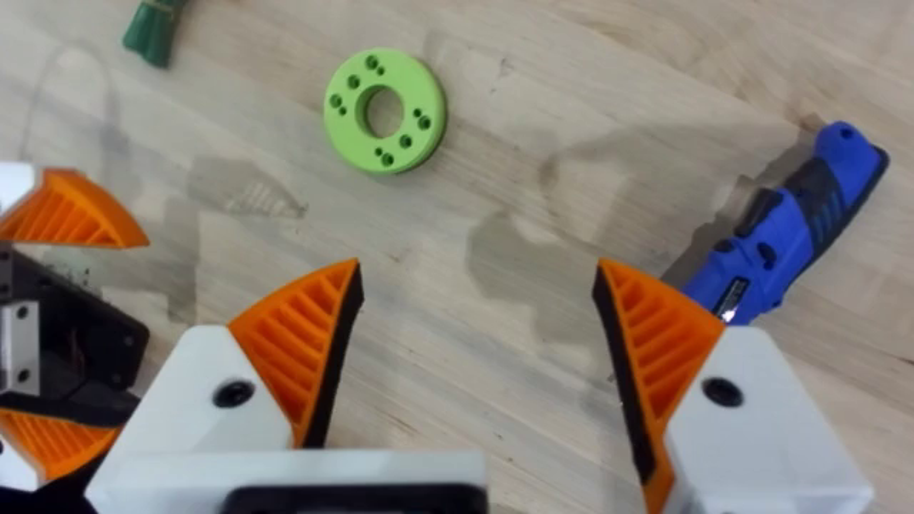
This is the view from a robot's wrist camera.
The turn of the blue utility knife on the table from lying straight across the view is 56°.
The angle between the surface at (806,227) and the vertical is 86°.
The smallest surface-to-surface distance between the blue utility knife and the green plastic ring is 19.5 cm.
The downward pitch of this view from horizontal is 74°.
